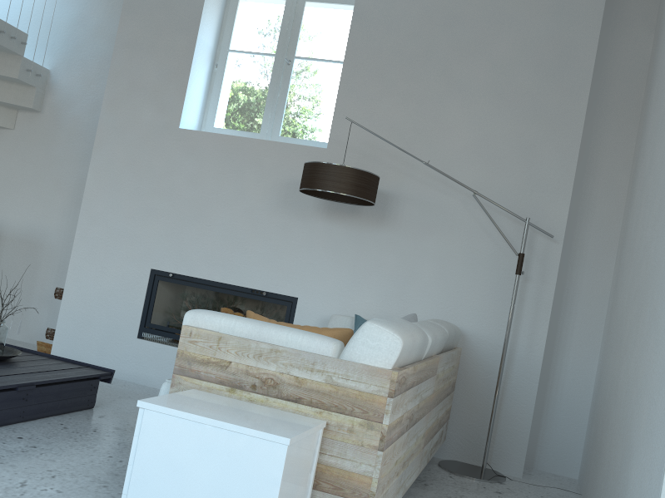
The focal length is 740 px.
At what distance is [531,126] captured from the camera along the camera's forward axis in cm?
462

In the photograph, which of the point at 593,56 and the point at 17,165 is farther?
the point at 17,165

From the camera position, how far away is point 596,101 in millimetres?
4906

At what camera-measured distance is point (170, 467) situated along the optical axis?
7.23ft

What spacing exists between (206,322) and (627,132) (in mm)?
3385

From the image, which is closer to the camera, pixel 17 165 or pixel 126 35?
pixel 126 35

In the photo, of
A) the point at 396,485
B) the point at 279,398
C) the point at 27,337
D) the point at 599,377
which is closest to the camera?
the point at 279,398

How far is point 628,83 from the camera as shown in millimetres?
4862

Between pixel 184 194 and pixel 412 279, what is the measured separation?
5.69 ft

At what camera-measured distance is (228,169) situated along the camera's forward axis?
16.9 feet

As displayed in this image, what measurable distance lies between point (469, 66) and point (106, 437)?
3.11 m

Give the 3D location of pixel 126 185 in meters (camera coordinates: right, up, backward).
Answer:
(-1.49, 0.46, -5.35)

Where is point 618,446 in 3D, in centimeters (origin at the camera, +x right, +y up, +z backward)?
(122, -85, -314)

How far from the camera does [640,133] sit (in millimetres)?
4614

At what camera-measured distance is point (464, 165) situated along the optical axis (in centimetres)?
471

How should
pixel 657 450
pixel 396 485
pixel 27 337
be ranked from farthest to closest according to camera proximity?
pixel 27 337 → pixel 396 485 → pixel 657 450

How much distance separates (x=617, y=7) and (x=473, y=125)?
4.34 feet

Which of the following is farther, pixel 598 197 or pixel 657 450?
pixel 598 197

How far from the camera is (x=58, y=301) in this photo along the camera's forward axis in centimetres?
602

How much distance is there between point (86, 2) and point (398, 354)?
500 cm

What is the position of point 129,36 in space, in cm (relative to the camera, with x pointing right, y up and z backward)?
(-150, 157, -546)

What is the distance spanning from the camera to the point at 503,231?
4607 millimetres

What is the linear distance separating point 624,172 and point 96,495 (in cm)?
374
